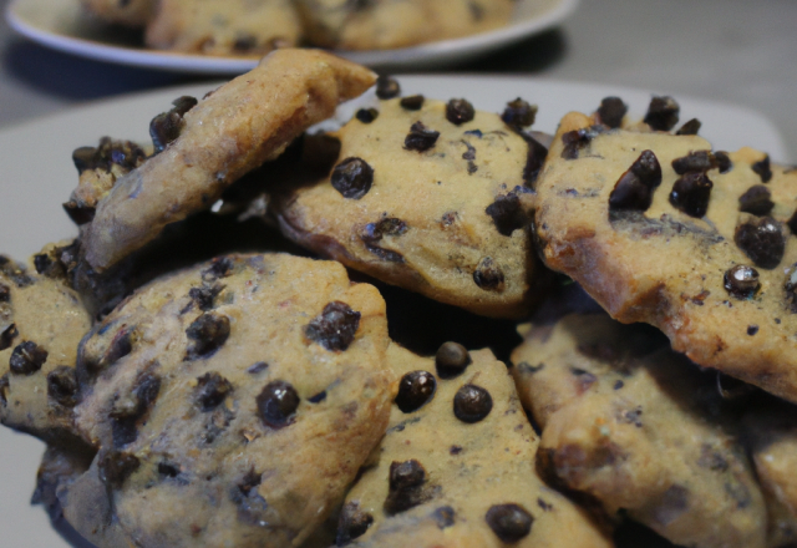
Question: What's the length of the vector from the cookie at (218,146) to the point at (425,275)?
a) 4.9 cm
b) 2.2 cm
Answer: a

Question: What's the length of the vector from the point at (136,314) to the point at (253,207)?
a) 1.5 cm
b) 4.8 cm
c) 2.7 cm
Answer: b

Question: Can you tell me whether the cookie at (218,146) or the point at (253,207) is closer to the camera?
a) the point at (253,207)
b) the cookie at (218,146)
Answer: b

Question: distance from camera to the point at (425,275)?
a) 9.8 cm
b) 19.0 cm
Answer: b

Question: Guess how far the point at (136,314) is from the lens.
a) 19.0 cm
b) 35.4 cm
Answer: a

